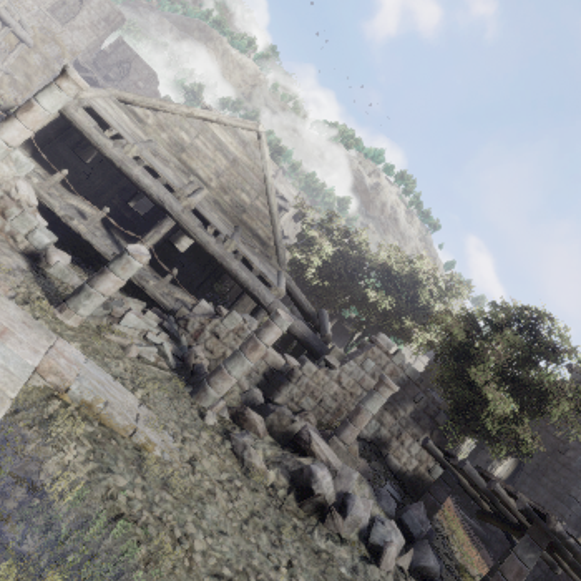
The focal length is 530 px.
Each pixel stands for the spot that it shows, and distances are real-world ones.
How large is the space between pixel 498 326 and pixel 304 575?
11826mm

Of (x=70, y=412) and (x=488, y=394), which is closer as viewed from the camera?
(x=70, y=412)

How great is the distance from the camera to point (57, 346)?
10123 mm

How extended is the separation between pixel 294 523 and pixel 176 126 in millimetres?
13711

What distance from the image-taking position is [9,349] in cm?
859

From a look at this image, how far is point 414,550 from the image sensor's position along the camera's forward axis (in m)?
12.9

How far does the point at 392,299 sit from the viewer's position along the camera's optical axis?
30201mm

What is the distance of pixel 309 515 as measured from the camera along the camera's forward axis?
11.4 meters

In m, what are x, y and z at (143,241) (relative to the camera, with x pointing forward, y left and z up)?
(16.83, 4.26, 1.59)

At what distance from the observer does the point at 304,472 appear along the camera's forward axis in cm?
1184

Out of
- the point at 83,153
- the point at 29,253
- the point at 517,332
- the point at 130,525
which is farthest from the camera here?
the point at 83,153

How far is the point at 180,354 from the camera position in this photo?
564 inches

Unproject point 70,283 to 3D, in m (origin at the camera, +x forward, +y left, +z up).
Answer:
(14.79, 5.49, 0.31)

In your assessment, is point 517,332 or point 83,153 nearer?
point 517,332

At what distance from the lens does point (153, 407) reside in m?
11.3

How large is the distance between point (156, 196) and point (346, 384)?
8.20 metres

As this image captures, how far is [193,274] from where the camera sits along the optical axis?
19.7m

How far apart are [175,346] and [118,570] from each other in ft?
24.3

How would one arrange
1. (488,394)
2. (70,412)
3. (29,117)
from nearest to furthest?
(70,412) → (29,117) → (488,394)

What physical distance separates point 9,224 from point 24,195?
81 centimetres

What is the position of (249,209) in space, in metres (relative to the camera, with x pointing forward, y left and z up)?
(19.79, 1.35, 3.06)

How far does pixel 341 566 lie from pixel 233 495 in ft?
8.29

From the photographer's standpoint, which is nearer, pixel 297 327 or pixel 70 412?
pixel 70 412
